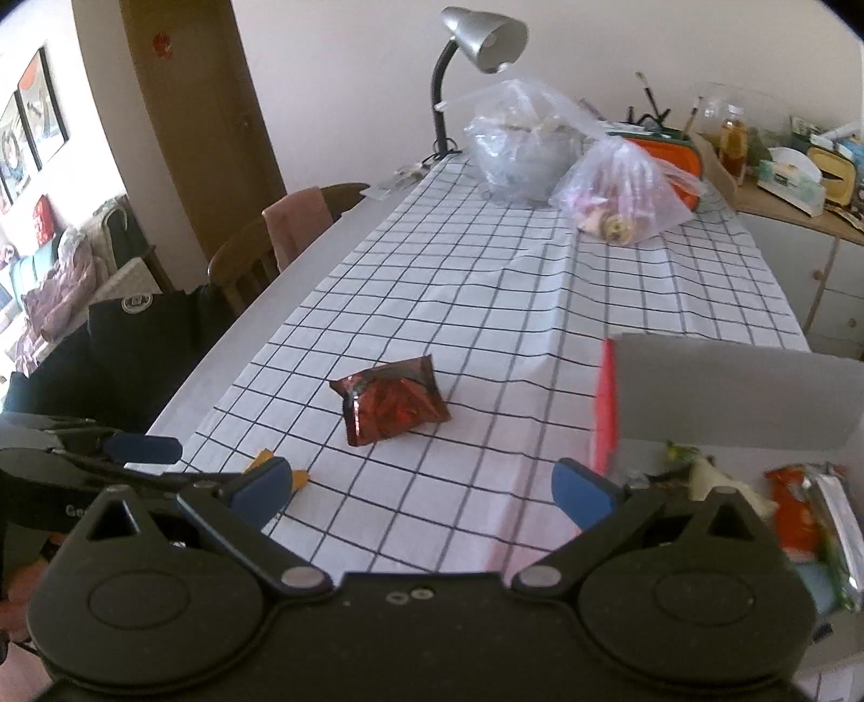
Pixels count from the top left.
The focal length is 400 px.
Operator: Measuring in pixels up from the bottom edge of the photo, is the dark red foil snack packet at column 391, row 405 at a lesser height than the desk lamp?
Robot: Yes
Operator: If you read the image row by row starting at the bottom edge, which of the desk lamp or the dark red foil snack packet at column 391, row 405 comes up first?
Robot: The dark red foil snack packet
Operator: If the dark red foil snack packet at column 391, row 405 and the desk lamp were towed in a line straight toward the camera, would the dark red foil snack packet at column 391, row 405 be in front?
Robot: Yes
